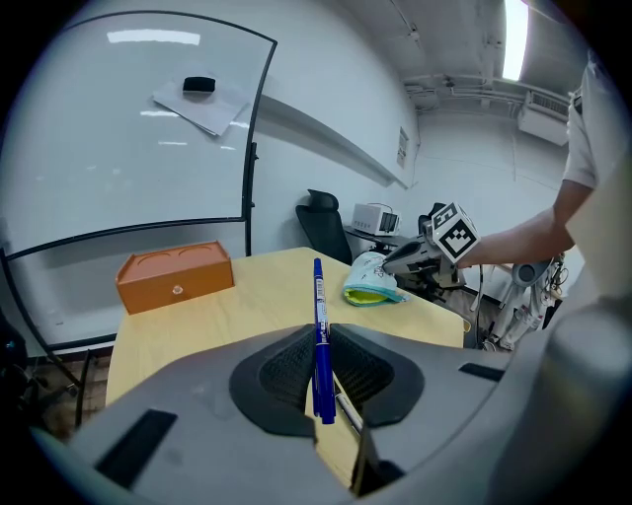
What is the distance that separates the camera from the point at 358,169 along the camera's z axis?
1443mm

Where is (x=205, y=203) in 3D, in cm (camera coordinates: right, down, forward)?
(-41.2, -18.1, 46.5)

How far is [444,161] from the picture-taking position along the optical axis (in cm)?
185.8

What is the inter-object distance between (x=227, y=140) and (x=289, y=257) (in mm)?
503

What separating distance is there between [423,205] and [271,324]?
115.63 inches

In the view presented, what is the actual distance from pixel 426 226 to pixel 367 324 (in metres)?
0.22

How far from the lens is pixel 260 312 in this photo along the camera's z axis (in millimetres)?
262

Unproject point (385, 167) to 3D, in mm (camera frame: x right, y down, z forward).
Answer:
(810, -1009, 1536)

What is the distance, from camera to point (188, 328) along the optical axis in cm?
18.8

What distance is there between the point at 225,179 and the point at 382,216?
111.0 centimetres

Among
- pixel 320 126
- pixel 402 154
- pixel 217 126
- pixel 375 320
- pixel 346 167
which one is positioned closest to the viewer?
pixel 375 320

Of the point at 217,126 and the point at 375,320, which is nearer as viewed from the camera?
the point at 375,320

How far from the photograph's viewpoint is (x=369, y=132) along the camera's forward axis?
1.15 meters

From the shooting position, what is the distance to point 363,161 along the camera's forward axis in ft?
4.71

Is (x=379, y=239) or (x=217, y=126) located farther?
(x=379, y=239)

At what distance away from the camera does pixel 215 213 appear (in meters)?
0.50

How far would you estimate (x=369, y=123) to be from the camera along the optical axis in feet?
3.64

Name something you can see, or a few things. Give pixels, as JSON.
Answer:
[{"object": "blue pen", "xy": [321, 329]}]
